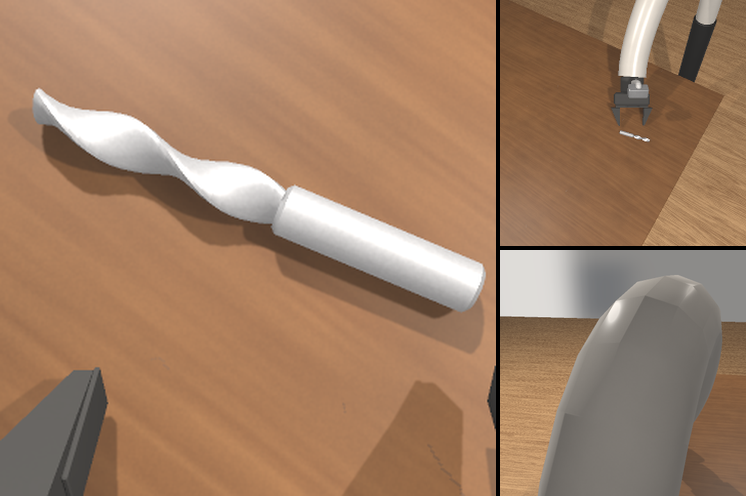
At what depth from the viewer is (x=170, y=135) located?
0.14 metres

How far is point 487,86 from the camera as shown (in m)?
0.15

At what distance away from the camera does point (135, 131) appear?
0.14m

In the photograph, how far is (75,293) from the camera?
0.14 metres

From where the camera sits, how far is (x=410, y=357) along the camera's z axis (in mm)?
135

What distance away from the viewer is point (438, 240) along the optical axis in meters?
0.14

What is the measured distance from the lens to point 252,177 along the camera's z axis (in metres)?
0.13

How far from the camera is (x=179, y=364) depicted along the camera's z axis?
0.13 m

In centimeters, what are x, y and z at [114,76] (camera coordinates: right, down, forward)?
(-2.6, -3.3, 14.6)

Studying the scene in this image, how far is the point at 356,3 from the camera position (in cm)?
15.0

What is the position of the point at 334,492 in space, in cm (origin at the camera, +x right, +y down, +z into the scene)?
(1.5, 4.4, 13.0)
